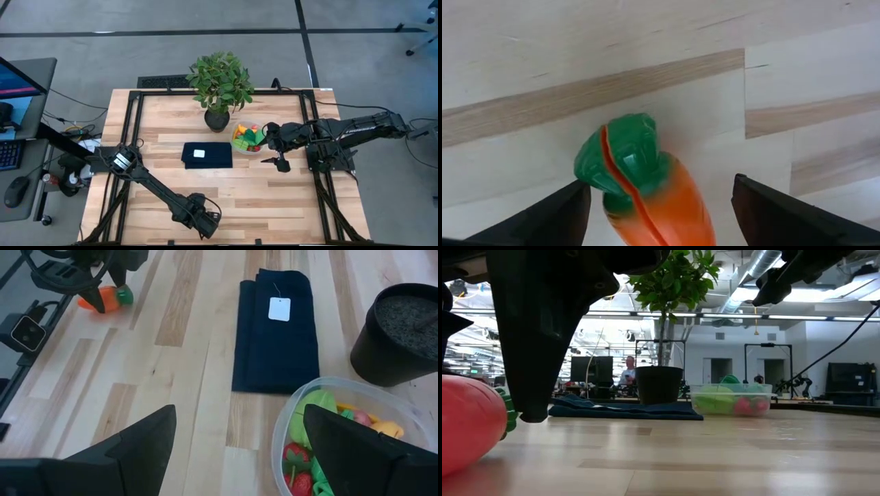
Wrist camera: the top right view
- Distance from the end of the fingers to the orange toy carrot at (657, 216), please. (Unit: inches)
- I'd put it at 0.7 in.
